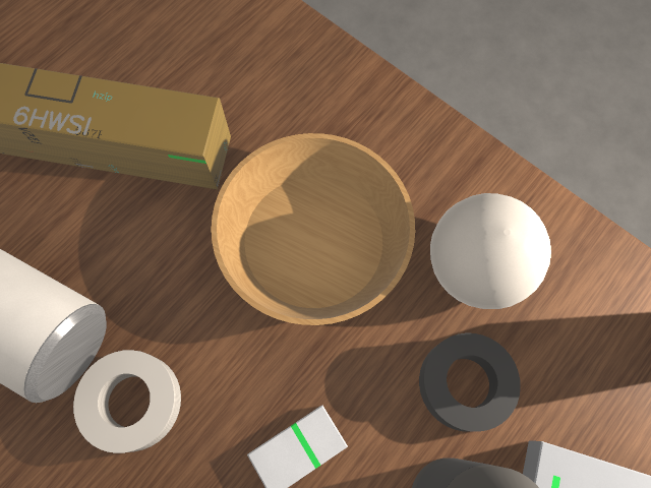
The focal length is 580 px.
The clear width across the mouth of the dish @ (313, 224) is 0.125 metres.
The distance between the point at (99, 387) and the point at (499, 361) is 0.250 metres.
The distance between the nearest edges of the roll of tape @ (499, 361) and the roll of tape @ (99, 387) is 0.155 metres.
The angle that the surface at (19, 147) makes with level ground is 90 degrees.
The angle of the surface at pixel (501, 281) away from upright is 43 degrees.
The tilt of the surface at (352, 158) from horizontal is 69 degrees.
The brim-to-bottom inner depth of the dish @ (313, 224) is 0.033 metres.
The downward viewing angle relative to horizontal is 72 degrees.
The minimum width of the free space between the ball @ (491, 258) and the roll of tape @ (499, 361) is 0.016 metres.
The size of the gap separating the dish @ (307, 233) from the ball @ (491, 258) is 0.011 metres.
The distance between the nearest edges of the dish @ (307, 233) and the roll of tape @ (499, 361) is 0.047 metres.
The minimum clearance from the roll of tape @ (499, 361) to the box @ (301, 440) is 0.057 metres.
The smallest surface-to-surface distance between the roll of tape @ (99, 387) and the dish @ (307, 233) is 0.065 metres.
